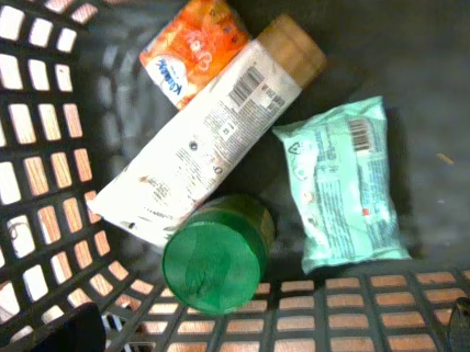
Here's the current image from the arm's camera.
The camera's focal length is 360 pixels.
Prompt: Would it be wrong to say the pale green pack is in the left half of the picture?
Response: Yes

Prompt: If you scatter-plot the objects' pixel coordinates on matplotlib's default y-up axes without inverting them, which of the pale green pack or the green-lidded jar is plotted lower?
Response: The pale green pack

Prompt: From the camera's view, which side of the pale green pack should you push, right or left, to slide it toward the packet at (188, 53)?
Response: Right

